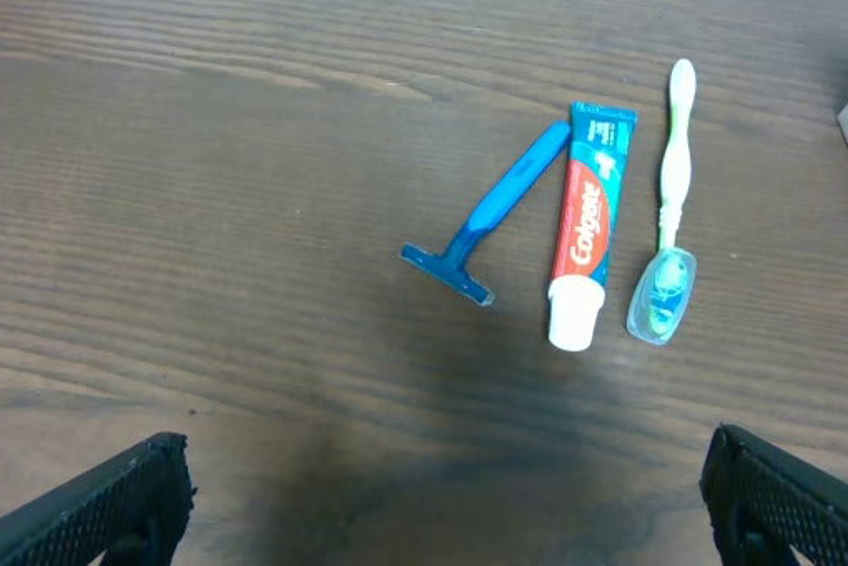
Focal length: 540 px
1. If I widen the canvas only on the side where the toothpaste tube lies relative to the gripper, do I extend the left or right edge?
right
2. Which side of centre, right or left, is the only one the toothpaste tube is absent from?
left
